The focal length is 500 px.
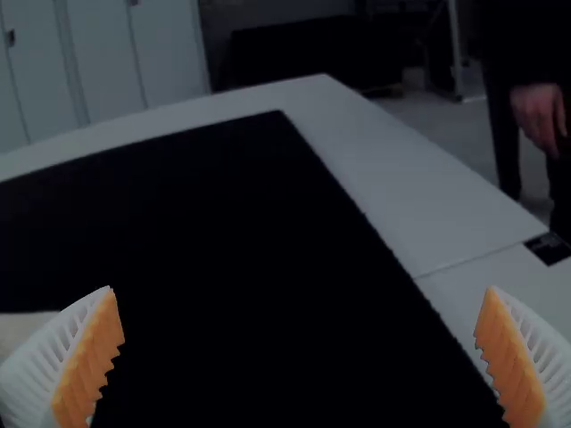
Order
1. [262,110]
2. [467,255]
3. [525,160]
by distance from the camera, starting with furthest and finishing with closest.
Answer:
[525,160] → [262,110] → [467,255]

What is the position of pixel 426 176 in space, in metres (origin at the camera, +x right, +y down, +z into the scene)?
(0.177, -0.062, 0.631)

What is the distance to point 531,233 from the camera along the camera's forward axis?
485mm

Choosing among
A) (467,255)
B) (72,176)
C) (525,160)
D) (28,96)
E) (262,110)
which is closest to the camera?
(467,255)

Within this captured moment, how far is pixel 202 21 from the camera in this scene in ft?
11.143

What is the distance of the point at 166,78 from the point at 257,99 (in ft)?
7.973

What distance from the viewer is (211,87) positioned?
347.3 cm

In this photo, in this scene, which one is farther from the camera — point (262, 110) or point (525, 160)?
point (525, 160)

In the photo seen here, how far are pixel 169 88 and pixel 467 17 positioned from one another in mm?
2324

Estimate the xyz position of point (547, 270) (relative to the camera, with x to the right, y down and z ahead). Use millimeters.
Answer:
(253, 47, 426)

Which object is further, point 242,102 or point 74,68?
point 74,68

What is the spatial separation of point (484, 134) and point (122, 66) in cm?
236.9

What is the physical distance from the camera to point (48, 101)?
2.998 metres

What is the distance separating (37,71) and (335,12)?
93.61 inches

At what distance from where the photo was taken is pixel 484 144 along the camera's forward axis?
7.870 ft

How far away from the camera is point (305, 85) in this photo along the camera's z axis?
1.083 meters

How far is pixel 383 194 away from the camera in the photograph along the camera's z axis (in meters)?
0.600

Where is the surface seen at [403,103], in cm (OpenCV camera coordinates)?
(72.5, -77.6, 306.2)

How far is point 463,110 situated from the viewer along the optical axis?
287.8 cm

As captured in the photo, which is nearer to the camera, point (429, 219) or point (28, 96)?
point (429, 219)

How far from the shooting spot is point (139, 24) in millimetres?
2944

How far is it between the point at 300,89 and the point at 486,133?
1.842 metres

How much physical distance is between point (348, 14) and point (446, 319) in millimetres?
3778
